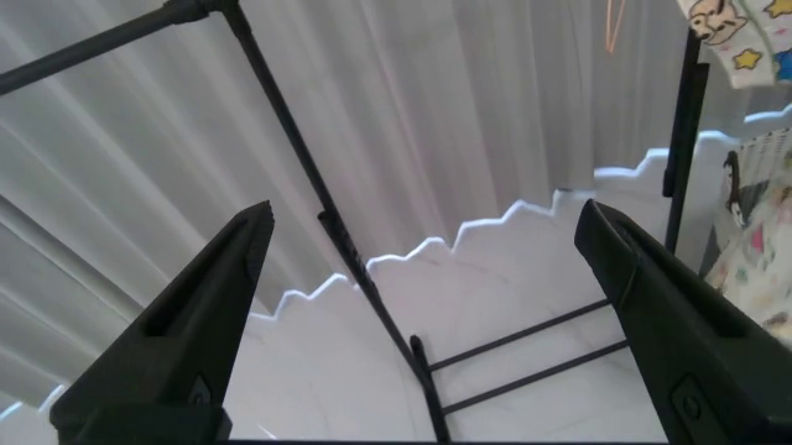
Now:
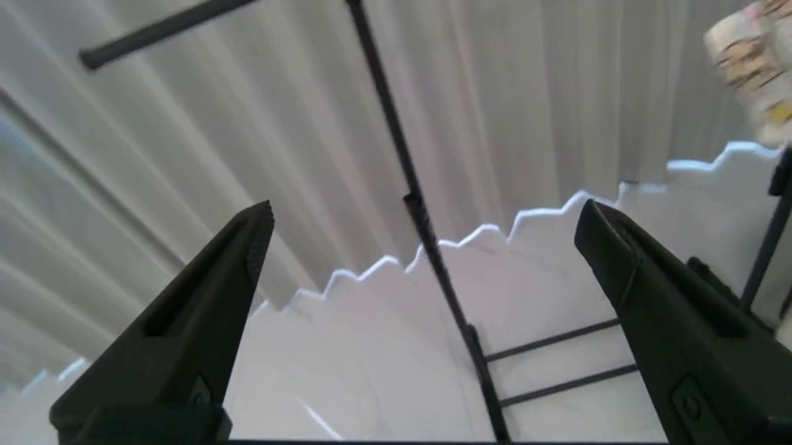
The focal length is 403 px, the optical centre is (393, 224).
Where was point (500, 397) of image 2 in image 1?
[444, 404]
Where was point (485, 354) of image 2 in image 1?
[429, 363]
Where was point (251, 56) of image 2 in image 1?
[181, 84]
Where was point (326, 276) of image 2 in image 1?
[276, 297]
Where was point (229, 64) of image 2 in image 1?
[159, 93]
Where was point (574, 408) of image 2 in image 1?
[513, 410]
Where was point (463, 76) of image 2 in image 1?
[393, 96]
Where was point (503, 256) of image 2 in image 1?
[447, 267]
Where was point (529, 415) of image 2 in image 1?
[470, 420]
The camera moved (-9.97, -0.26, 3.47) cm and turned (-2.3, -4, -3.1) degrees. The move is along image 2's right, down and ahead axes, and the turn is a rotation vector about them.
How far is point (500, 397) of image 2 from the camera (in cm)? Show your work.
In image 1: (444, 404)
Lens distortion: small
Corrected for the turn = (444, 404) rotated by (2.3, 4, 3.1) degrees = (462, 390)
Parallax in x = 462 - 500 = -38 px
Pixels from centre = 462 - 393 = 69 px
Depth = (focal length * move right - pixels from centre * move ahead) / parallax = (403 * (-9.97) - 69 * 3.47) / (-38) = (-4017.91 - 239.43) / (-38) = -4257.34 / (-38) = 112.0 cm
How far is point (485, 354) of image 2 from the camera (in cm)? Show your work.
In image 1: (429, 363)
Lens distortion: small
Corrected for the turn = (429, 363) rotated by (2.3, 4, 3.1) degrees = (450, 349)
Parallax in x = 450 - 485 = -35 px
Pixels from centre = 450 - 393 = 57 px
Depth = (focal length * move right - pixels from centre * move ahead) / parallax = (403 * (-9.97) - 57 * 3.47) / (-35) = (-4017.91 - 197.79) / (-35) = -4215.7 / (-35) = 120.4 cm
